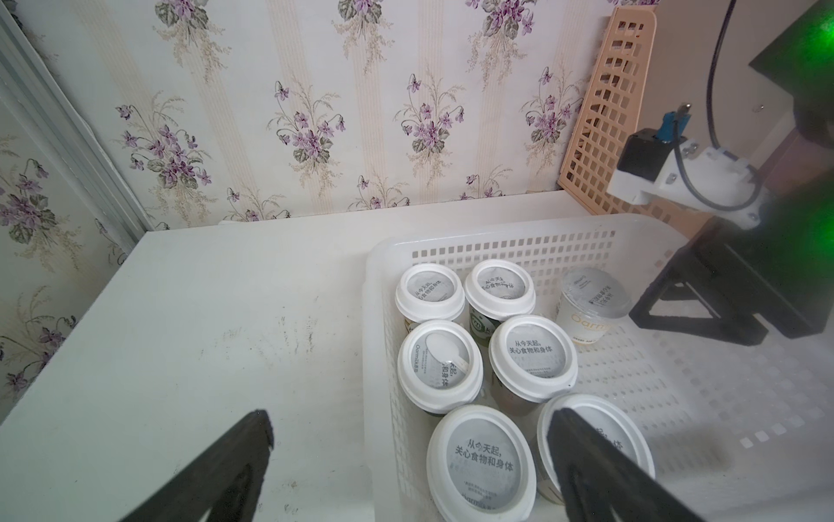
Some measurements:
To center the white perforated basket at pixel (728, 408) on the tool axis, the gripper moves 29 cm to the right and 15 cm down.
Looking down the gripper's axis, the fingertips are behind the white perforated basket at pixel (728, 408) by 12 cm.
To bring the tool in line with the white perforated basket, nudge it right.
